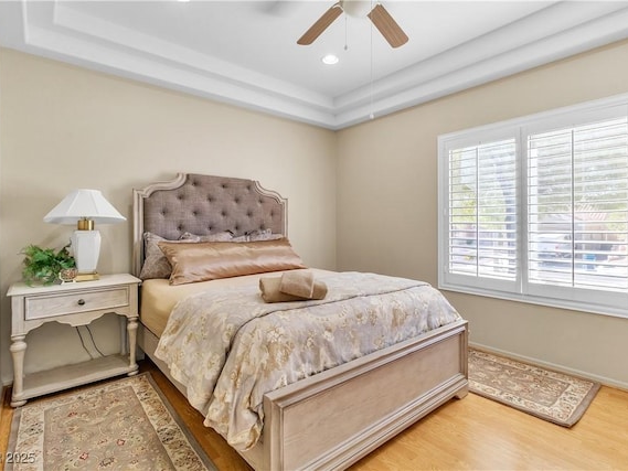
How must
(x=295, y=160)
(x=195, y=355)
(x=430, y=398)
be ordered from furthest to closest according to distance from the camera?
(x=295, y=160) > (x=430, y=398) > (x=195, y=355)

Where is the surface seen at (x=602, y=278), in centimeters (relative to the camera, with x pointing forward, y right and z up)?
(237, 205, -31)

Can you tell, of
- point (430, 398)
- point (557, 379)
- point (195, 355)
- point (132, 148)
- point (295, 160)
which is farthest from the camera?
point (295, 160)

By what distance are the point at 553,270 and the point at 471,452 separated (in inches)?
63.4

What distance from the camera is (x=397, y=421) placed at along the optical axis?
183 centimetres

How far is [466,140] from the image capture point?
10.4 ft

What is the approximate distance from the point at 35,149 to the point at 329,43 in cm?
242

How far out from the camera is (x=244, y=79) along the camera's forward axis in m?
3.40

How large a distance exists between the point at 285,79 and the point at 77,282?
8.79 ft

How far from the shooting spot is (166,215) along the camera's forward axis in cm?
308

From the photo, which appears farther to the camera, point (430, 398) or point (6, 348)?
point (6, 348)

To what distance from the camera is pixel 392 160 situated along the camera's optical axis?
3833 mm

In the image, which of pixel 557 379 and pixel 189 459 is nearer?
pixel 189 459

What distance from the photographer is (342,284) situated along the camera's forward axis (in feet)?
7.15

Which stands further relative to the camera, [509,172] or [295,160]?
[295,160]

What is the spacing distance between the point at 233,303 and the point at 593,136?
2.72 metres

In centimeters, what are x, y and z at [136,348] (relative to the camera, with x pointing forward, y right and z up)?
(283, -143, -91)

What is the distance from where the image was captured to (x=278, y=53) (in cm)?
310

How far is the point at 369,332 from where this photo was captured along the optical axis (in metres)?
1.78

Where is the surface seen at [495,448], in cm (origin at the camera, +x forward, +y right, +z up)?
(177, 95, -112)

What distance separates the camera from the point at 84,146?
2800 mm

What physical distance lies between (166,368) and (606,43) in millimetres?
3728

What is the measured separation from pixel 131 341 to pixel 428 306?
7.22ft
